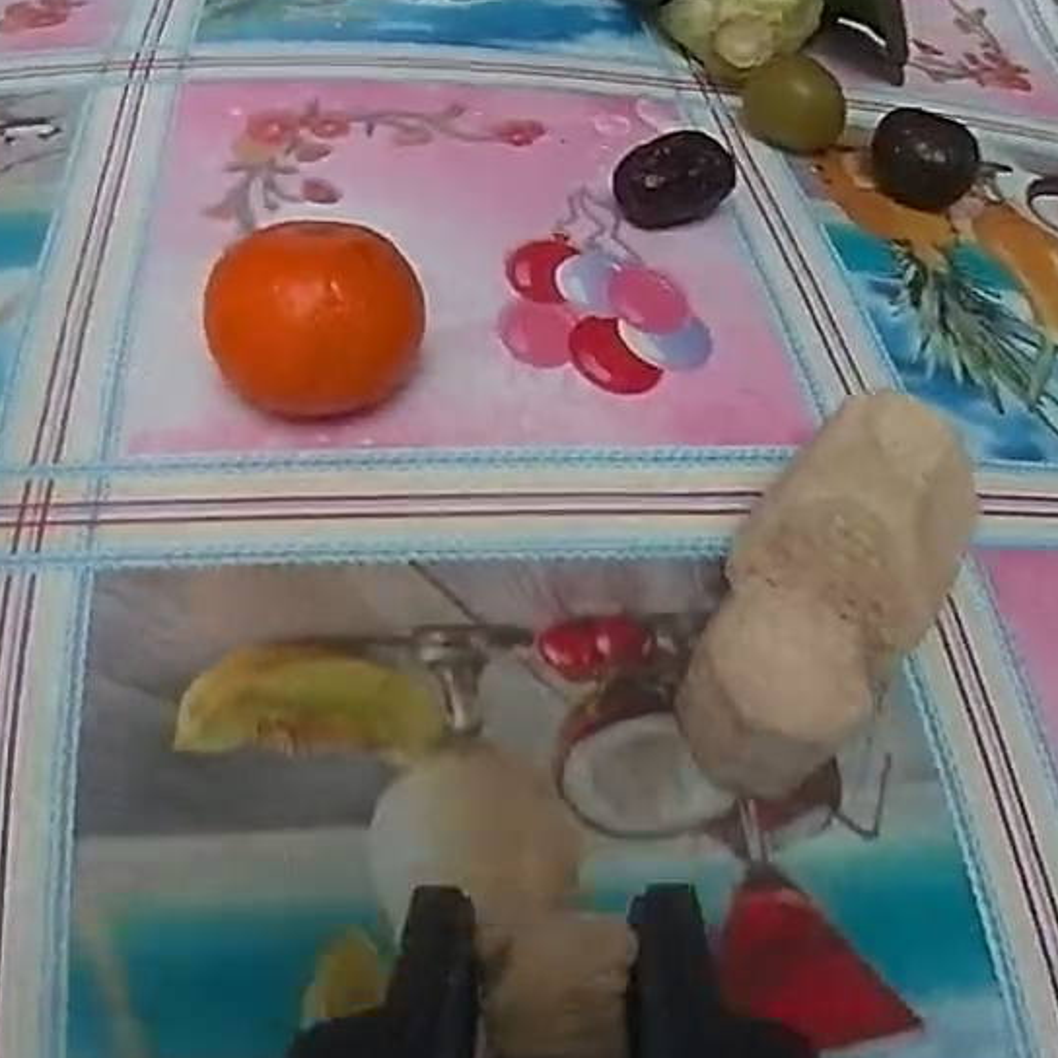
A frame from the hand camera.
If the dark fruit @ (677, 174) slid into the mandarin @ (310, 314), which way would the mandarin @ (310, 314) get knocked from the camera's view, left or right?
left
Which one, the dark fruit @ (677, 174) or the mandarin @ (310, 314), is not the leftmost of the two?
the dark fruit
